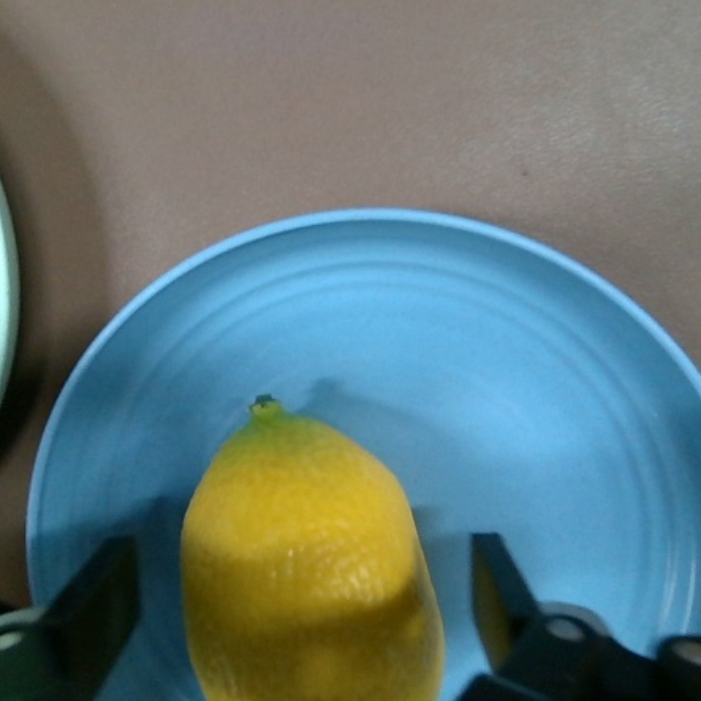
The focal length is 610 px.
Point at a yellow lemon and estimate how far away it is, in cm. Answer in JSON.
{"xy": [312, 567], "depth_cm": 13.1}
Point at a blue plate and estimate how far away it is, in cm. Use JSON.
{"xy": [581, 401], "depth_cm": 15.9}
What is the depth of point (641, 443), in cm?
15.7
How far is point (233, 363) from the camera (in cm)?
17.0
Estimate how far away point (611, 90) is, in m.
0.158
